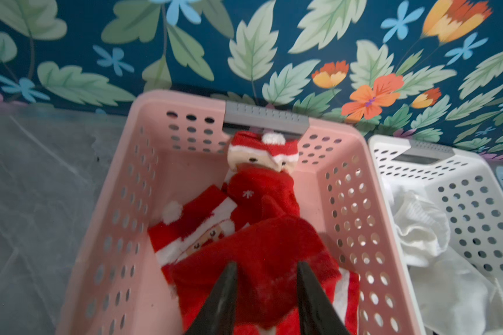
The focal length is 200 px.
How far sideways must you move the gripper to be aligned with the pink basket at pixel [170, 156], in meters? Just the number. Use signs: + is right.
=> -0.106
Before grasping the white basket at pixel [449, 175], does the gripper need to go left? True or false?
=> false
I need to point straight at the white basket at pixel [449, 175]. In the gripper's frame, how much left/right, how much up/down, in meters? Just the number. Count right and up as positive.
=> [0.274, -0.064]
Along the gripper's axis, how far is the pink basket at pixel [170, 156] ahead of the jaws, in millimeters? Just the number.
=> 125
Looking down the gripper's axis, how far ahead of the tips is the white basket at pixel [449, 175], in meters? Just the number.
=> 0.194
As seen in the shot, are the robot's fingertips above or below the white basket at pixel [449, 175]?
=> below
